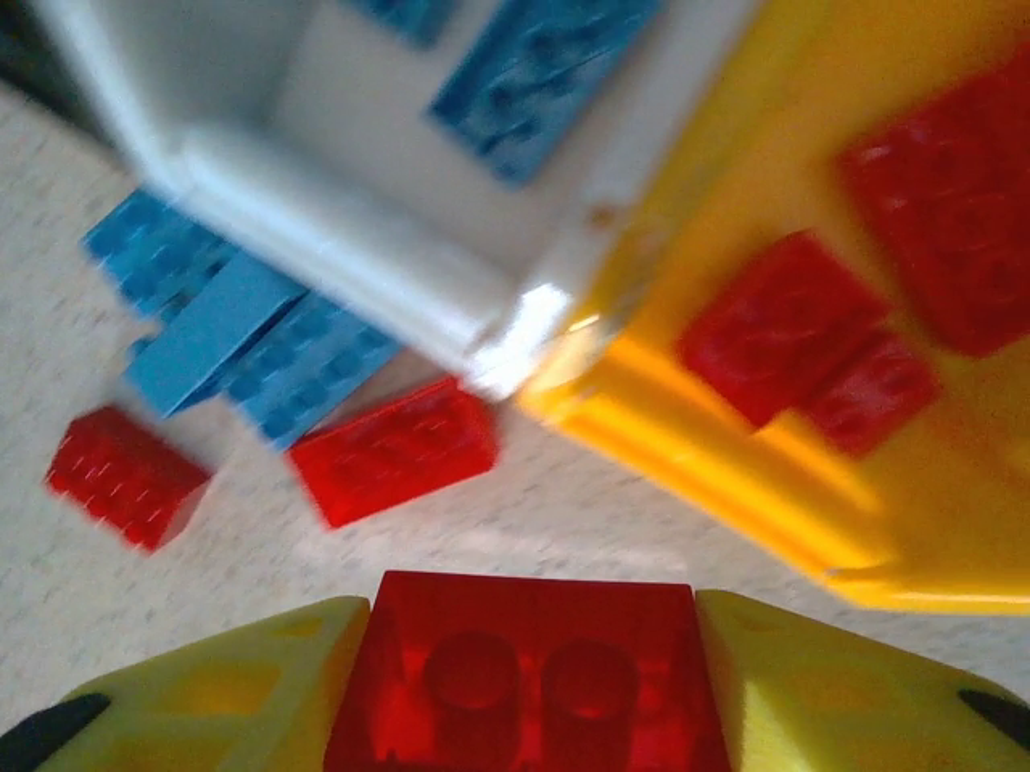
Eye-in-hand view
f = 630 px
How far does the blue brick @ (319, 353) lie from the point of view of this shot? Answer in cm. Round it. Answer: 20cm.
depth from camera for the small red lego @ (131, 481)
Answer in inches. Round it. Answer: 9in.
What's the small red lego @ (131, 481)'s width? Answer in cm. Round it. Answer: 3cm.
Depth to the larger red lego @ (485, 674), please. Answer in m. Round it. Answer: 0.08m.
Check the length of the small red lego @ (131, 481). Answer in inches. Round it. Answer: 2in.
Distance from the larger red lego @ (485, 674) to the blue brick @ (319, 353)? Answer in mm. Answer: 139mm.
